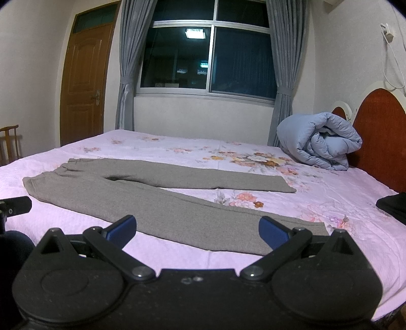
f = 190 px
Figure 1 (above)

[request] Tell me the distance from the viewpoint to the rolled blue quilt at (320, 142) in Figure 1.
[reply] Depth: 0.97 m.
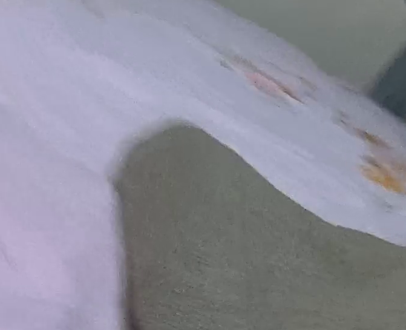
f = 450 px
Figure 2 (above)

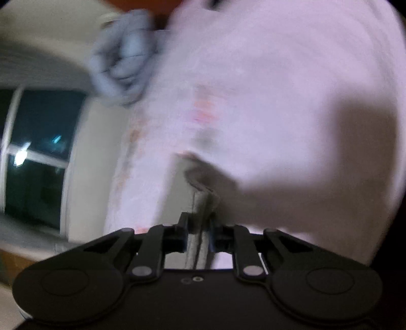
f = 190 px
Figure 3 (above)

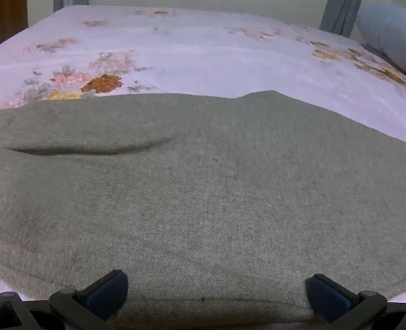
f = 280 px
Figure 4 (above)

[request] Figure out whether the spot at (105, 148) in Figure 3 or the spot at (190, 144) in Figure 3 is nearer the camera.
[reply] The spot at (190, 144) in Figure 3 is the nearer one.
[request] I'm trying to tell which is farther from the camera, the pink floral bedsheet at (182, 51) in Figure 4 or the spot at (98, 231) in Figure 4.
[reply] The pink floral bedsheet at (182, 51) in Figure 4 is deeper.
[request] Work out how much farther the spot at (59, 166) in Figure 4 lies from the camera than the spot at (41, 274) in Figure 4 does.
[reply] It's 0.07 m farther away.
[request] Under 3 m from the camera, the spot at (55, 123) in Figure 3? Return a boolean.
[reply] True
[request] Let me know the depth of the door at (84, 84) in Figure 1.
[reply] 1.95 m or so.
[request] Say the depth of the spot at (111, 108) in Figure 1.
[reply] About 2.02 m from the camera.
